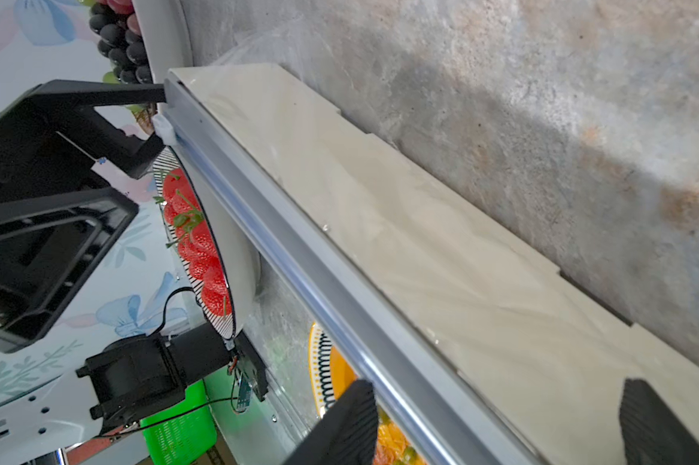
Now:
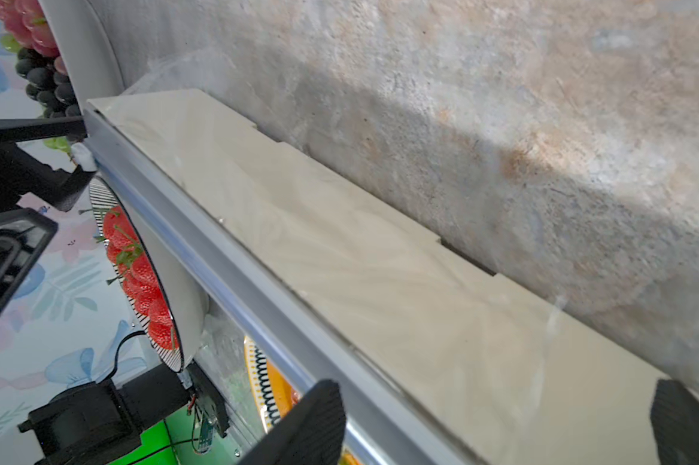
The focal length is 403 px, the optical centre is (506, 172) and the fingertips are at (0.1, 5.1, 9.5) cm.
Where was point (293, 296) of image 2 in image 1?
[414, 331]
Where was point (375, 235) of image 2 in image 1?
[504, 269]
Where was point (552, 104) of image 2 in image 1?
out of view
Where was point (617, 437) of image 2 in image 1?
out of view
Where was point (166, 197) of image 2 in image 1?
[258, 189]
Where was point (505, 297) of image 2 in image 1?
[658, 360]
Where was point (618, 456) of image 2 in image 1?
out of view
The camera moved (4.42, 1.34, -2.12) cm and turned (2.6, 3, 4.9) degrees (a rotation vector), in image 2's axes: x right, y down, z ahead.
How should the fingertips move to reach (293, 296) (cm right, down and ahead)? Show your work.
Same point in image 1: (414, 331)
Lens distortion: small
With the camera's turn undone = (414, 331) rotated by (-2.6, -3, -4.9) degrees = (405, 363)
Disparity in x = 405 - 293 = 112 px
Pixels from centre = 405 - 506 = -101 px
Depth = (focal length · move right - pixels from centre · move ahead) / disparity = (403 · 4.42 - (-101) · (-2.12)) / 112 = (1781.26 - 214.12) / 112 = 1567.14 / 112 = 14.0 cm
Right of the camera ≈ -7.3 cm
Down from the camera ≈ 4.0 cm
From the fingertips = (right, down, depth) - fingertips = (-7.3, 4.0, 14.0) - (0.1, 5.1, 9.5) = (-7.4, -1.1, 4.5) cm
Would closing now pinch that exact spot? no
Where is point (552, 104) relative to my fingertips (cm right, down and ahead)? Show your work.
Same point in image 1: out of view, so can't triangulate
Depth by eye ≈ 12.8 cm
Right of the camera ≈ 1.5 cm
Down from the camera ≈ -2.0 cm
From the fingertips = (right, down, depth) - fingertips = (1.5, -2.0, 12.8) - (0.1, 5.1, 9.5) = (1.4, -7.1, 3.3) cm
Would closing now pinch that exact spot? no
